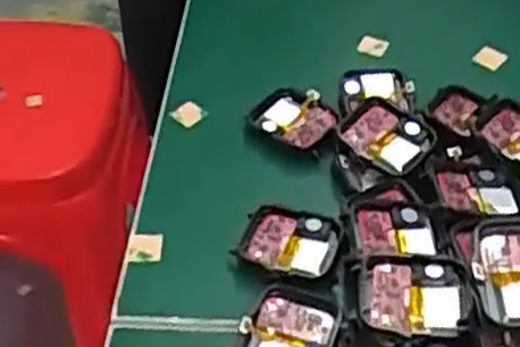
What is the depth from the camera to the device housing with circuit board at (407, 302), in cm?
33.4
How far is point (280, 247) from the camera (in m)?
0.39
